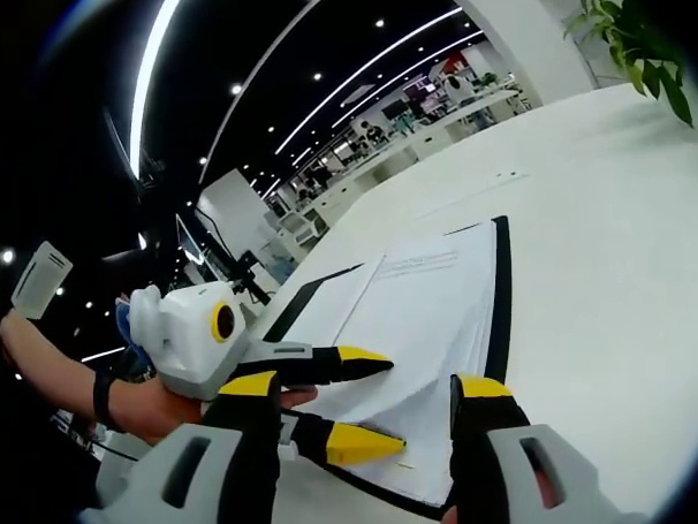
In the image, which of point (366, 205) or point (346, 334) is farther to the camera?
point (366, 205)

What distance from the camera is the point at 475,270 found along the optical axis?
0.222m

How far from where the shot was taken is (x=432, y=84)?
3750 millimetres

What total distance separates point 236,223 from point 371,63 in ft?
14.004

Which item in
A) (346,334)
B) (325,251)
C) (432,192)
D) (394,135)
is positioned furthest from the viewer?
(394,135)

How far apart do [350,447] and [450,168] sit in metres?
0.661

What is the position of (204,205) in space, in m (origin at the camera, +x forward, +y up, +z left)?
(4.139, 1.142, 2.868)

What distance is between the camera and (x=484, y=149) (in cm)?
54.7

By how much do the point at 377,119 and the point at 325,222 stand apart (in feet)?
11.893

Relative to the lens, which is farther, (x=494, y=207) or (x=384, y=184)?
(x=384, y=184)

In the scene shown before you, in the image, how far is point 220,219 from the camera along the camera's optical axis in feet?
13.786

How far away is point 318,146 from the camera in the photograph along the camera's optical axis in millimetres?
5439

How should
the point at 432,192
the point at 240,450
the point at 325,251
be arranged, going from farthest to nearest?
the point at 325,251 > the point at 432,192 > the point at 240,450

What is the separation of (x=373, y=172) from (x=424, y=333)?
304.5 centimetres

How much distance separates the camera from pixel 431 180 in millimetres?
618

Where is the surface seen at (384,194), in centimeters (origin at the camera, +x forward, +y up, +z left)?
(86.2, 24.9, -12.7)

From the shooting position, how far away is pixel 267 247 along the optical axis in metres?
4.376

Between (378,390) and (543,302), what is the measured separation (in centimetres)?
15.4

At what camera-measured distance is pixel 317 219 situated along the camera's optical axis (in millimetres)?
3342

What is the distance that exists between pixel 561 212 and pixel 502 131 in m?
0.572

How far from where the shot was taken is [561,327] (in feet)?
0.387

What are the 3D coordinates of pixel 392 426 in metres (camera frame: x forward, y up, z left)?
(0.142, -0.116, -0.030)

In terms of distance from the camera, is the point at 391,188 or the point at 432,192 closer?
the point at 432,192
